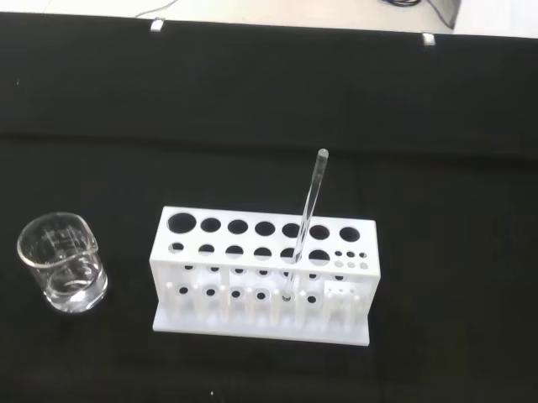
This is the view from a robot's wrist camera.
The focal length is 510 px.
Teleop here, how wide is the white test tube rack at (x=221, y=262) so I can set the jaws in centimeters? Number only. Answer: 13.2
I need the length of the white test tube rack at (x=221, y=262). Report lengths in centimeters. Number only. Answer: 22.6
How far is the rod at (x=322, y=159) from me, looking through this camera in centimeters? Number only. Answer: 38.6
